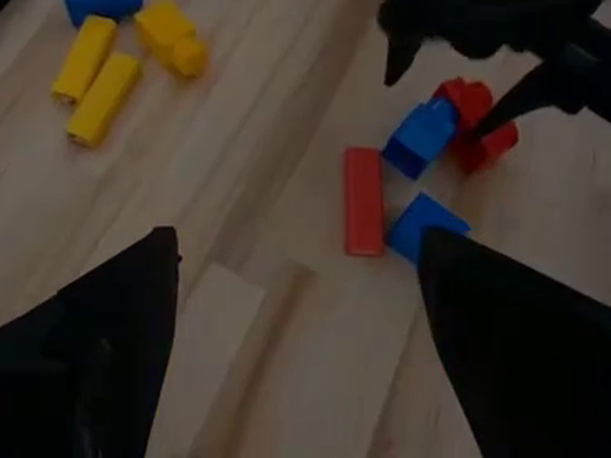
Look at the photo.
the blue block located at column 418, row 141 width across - 3.3 centimeters
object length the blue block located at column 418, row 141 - 6.1 centimeters
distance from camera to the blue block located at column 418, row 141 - 37.0 centimeters
